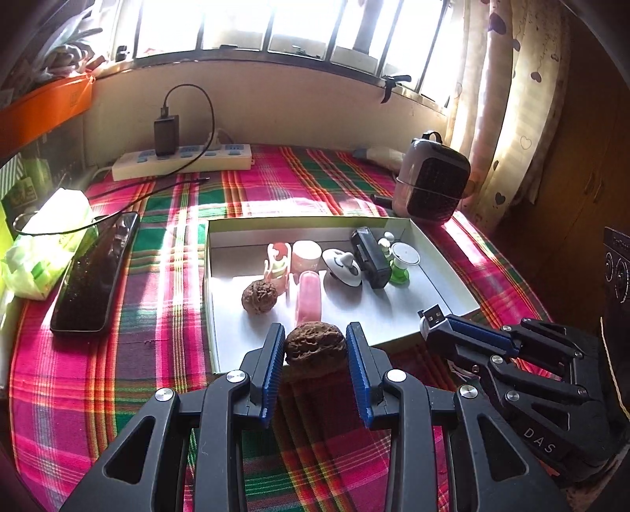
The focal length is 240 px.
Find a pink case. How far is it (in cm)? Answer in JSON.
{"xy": [309, 295], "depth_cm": 18.5}
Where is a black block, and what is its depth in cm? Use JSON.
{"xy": [370, 258], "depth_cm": 23.5}
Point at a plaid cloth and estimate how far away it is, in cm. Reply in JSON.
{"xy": [165, 244], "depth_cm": 22.1}
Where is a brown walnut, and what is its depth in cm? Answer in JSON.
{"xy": [315, 347], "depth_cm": 11.0}
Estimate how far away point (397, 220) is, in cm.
28.6
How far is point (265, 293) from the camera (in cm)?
17.7
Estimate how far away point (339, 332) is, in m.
0.114
